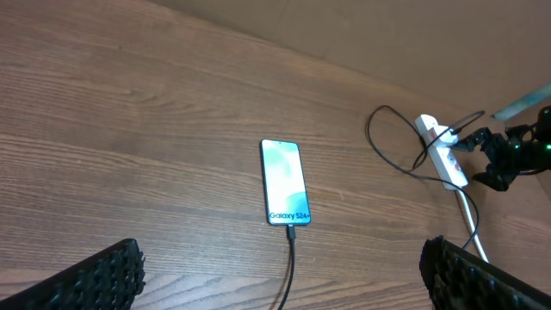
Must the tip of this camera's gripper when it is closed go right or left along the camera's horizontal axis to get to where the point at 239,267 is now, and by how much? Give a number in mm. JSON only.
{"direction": "left", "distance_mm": 50}

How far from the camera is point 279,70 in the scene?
643 millimetres

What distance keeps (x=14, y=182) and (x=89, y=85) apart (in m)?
0.179

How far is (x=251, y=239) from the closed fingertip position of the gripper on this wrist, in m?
0.335

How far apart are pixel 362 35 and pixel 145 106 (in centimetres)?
52.5

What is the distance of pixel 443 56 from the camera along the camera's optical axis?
737 mm

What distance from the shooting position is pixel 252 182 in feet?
1.529

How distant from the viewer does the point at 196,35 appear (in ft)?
1.953

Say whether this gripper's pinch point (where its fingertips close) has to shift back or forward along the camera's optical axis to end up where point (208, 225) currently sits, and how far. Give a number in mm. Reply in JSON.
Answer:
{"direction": "forward", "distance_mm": 307}

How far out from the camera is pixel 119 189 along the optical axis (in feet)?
1.249

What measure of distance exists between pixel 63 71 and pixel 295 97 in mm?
418

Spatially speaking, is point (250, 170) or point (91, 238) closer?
point (91, 238)

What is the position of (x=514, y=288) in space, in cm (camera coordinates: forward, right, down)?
(6.2, 5.3, 2.9)

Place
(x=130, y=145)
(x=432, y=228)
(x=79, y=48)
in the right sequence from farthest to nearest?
(x=432, y=228)
(x=79, y=48)
(x=130, y=145)

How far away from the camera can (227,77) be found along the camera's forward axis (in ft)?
1.856

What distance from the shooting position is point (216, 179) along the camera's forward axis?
0.444m

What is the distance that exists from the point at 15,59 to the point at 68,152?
0.181m

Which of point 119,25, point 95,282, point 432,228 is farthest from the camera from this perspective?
point 432,228

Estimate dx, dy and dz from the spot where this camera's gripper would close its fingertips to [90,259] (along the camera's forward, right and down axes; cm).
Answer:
(-1.8, -5.0, -0.5)

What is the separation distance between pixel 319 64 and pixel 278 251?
0.492m

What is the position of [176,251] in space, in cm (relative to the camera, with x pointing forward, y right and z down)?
(36.9, -13.2, 12.6)

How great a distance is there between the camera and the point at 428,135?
70.3 cm

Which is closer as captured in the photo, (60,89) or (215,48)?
(60,89)

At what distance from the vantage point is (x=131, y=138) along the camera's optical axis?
0.423 metres

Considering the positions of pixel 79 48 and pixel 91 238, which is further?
pixel 79 48

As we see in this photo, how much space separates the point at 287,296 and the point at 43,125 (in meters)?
0.417

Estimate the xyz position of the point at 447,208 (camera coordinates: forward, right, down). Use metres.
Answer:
(0.624, 0.385, 0.120)
